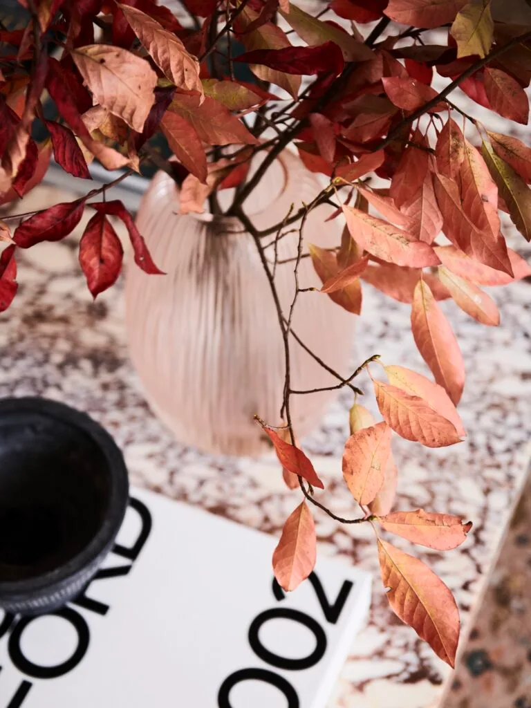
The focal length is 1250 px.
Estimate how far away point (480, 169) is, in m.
0.789
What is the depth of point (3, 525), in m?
1.087
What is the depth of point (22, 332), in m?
1.375
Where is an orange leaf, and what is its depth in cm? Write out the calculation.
Position in the image: (420, 600)
Edge pixels: (379, 539), (454, 662)
Apparent size = sqrt((454 - 379)^2 + (662 - 539)^2) = 144 px
True size ≈ 8.9 cm
Distance from the camera = focal length * true size / apparent size = 1250 * 8.9 / 144 = 77.3 cm
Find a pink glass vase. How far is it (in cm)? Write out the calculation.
Position in the image: (231, 315)
Edge pixels: (225, 453), (285, 151)
Apparent size = sqrt((285 - 225)^2 + (453 - 151)^2) = 308 px
True size ≈ 27.4 cm
Distance from the camera = focal length * true size / apparent size = 1250 * 27.4 / 308 = 111.2 cm
